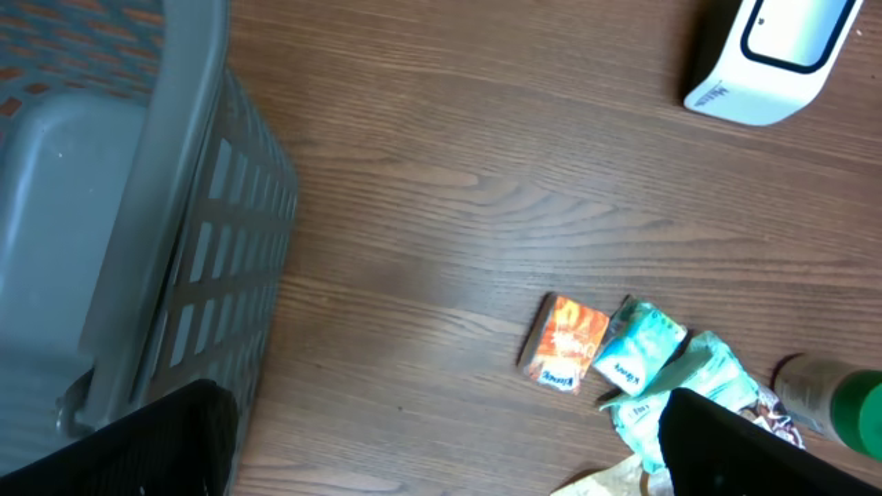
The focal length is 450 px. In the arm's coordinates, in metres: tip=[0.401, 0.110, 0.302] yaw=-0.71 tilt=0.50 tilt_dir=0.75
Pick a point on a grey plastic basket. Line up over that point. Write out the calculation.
Grey plastic basket: pixel (148, 181)
Where the gripper would land: (420, 301)
Offset right in the image ≈ -0.075 m
Offset up in the image ≈ 0.052 m
Image right, in the arm's axes = (cos(yaw), sin(yaw)) = (cos(-0.71), sin(-0.71)) = (0.758, -0.652)
Image up, in the arm's axes = (-sin(yaw), cos(yaw)) = (0.652, 0.758)
Move = offset right × image right + offset up × image up = -0.075 × (0.758, -0.652) + 0.052 × (0.652, 0.758) = (-0.023, 0.088) m
New position = tip + move = (0.401, 0.110) + (-0.023, 0.088) = (0.378, 0.198) m
Length of the move = √((-0.023)² + 0.088²) = 0.091 m
Lined up already (within 0.02 m)? 0.091 ≥ 0.02, so no
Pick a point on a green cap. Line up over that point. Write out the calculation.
Green cap: pixel (856, 412)
Where the gripper would land: (420, 301)
Offset right in the image ≈ 0.327 m
Offset up in the image ≈ -0.076 m
Image right, in the arm's axes = (cos(yaw), sin(yaw)) = (cos(-0.71), sin(-0.71)) = (0.758, -0.652)
Image up, in the arm's axes = (-sin(yaw), cos(yaw)) = (0.652, 0.758)
Move = offset right × image right + offset up × image up = 0.327 × (0.758, -0.652) + (-0.076) × (0.652, 0.758) = (0.198, -0.271) m
New position = tip + move = (0.401, 0.110) + (0.198, -0.271) = (0.599, -0.161) m
Length of the move = √(0.198² + (-0.271)²) = 0.336 m
Lined up already (within 0.02 m)? 0.336 ≥ 0.02, so no
